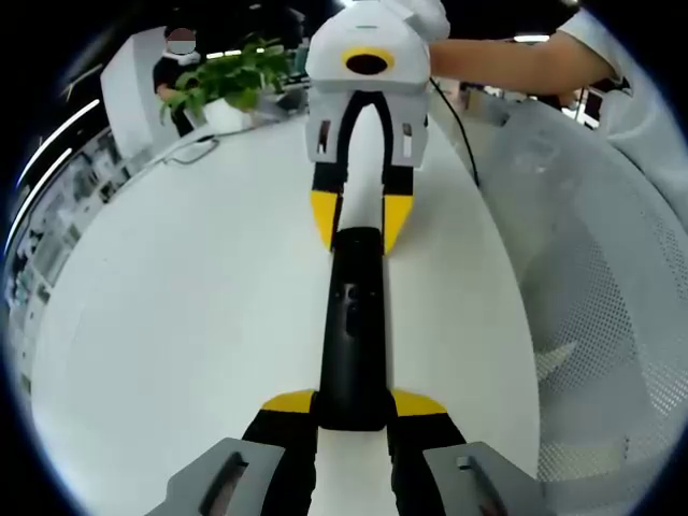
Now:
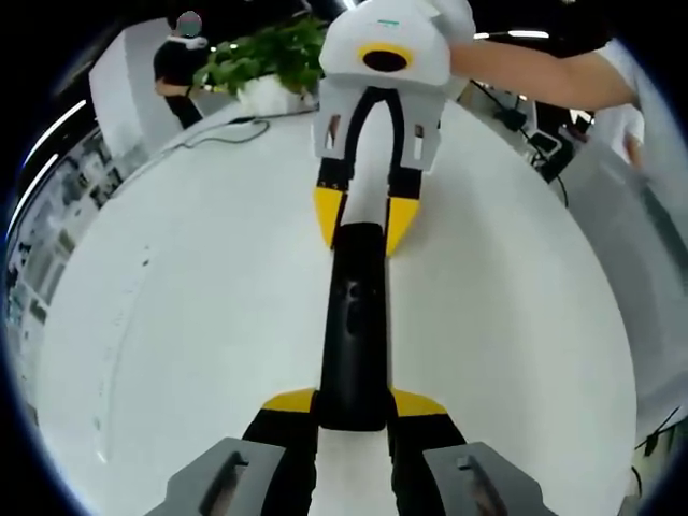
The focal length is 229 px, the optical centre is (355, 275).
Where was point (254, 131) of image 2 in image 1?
[210, 147]
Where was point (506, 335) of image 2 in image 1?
[253, 329]
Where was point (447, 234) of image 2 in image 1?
[259, 230]
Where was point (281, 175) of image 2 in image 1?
[193, 190]
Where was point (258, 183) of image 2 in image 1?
[179, 197]
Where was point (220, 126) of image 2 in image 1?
[196, 139]
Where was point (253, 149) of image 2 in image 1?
[196, 166]
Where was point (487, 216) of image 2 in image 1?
hidden
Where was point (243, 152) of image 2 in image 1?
[190, 168]
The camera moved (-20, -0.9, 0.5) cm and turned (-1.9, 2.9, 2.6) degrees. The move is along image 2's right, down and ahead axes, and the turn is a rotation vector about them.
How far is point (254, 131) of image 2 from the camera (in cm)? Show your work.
Match in image 1: (210, 147)
Lens distortion: too large to triangulate
Estimated depth ≈ 42.2 cm
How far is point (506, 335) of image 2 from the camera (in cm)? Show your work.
Match in image 1: (253, 329)
Lens distortion: too large to triangulate
Estimated depth ≈ 14.6 cm
